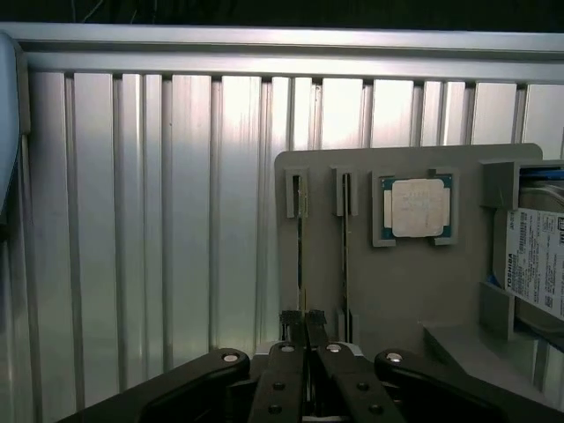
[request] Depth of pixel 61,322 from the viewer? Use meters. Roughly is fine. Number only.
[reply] 0.30
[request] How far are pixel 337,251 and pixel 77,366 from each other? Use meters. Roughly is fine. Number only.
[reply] 0.25
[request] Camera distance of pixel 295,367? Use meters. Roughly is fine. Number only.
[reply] 0.10
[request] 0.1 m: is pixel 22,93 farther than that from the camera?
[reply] Yep.
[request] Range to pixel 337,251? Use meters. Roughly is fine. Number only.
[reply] 0.28
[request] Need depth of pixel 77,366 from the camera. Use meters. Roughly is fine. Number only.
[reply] 0.30
